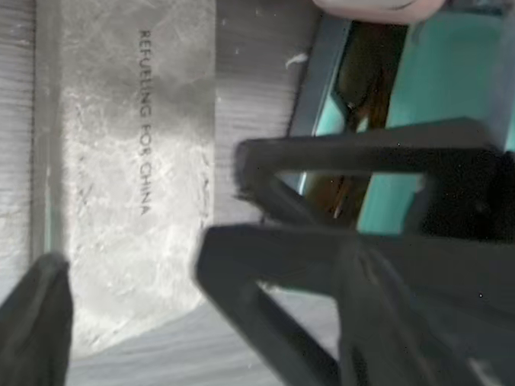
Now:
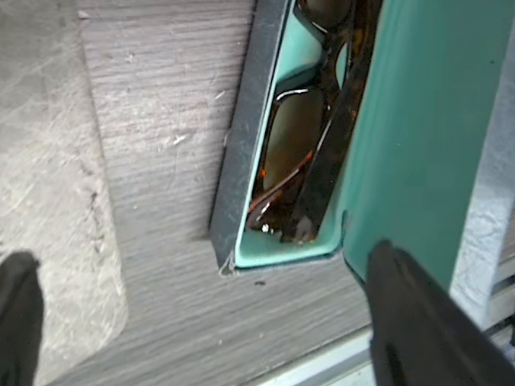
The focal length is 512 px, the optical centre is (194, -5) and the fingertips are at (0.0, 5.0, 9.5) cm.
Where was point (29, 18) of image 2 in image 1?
[192, 47]
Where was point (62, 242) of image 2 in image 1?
[183, 211]
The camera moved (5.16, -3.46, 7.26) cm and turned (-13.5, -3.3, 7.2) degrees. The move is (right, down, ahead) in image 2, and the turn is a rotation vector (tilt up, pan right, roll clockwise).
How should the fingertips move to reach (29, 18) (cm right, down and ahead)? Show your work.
In image 1: (192, 47)
Lens distortion: small
Without the rotation = (192, 47) rotated by (13.5, 3.3, -7.2) degrees = (221, -76)
Parallax in x = 221 - 29 = 192 px
Pixels from centre = 221 - 194 = 27 px
Depth = (focal length * move right - pixels from centre * move ahead) / parallax = (512 * 5.16 - 27 * 7.26) / 192 = (2641.92 - 196.02) / 192 = 2445.9 / 192 = 12.7 cm
Right of the camera = (x - centre x) * depth / focal length = (29 - 194) * 12.7 / 512 = -4.1 cm
Down from the camera = (y - centre y) * depth / focal length = (18 - (-5)) * 12.7 / 512 = 0.6 cm
From the fingertips = (right, down, depth) - fingertips = (-4.1, 0.6, 12.7) - (0.0, 5.0, 9.5) = (-4.1, -4.4, 3.2) cm
Would closing now pinch that exact spot? no
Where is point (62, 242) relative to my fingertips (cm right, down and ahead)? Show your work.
In image 1: (183, 211)
Lens distortion: small
Without the rotation = (183, 211) rotated by (13.5, 3.3, -7.2) degrees = (230, 78)
Parallax in x = 230 - 62 = 168 px
Pixels from centre = 230 - 194 = 36 px
Depth = (focal length * move right - pixels from centre * move ahead) / parallax = (512 * 5.16 - 36 * 7.26) / 168 = (2641.92 - 261.36) / 168 = 2380.56 / 168 = 14.2 cm
Right of the camera ~ -3.7 cm
Down from the camera ~ 6.4 cm
From the fingertips = (right, down, depth) - fingertips = (-3.7, 6.4, 14.2) - (0.0, 5.0, 9.5) = (-3.7, 1.4, 4.7) cm
Would closing now pinch that exact spot? no
